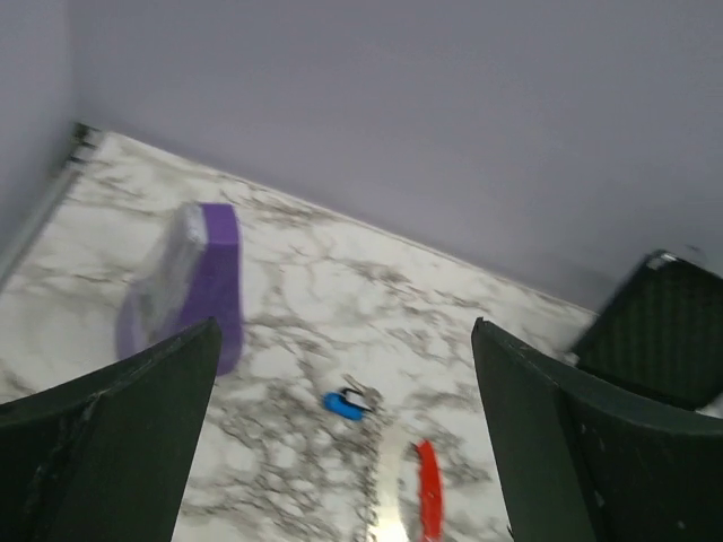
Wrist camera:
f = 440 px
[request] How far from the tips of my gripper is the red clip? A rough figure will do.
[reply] Close to 40 centimeters.
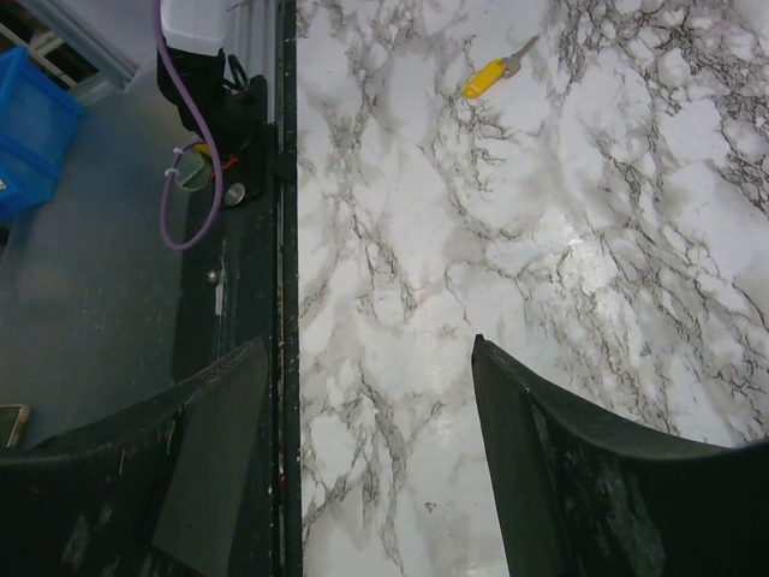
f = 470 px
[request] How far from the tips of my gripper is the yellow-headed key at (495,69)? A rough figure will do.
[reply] Close to 41 centimeters.
